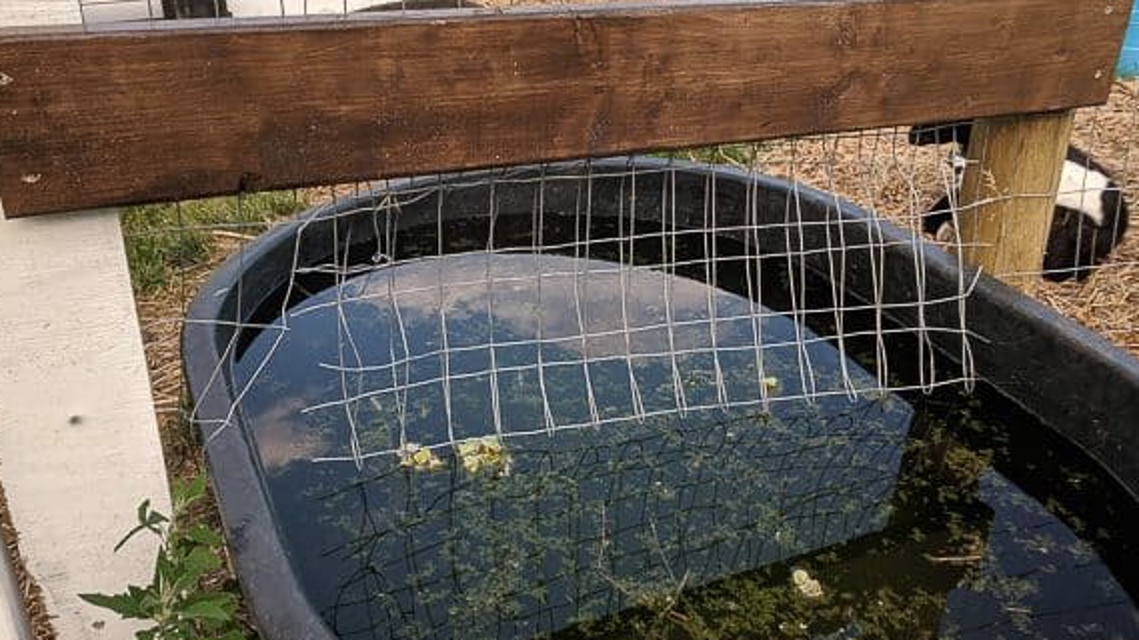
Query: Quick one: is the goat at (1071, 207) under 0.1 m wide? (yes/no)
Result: no
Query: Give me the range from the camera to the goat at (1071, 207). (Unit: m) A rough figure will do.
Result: ~2.7 m
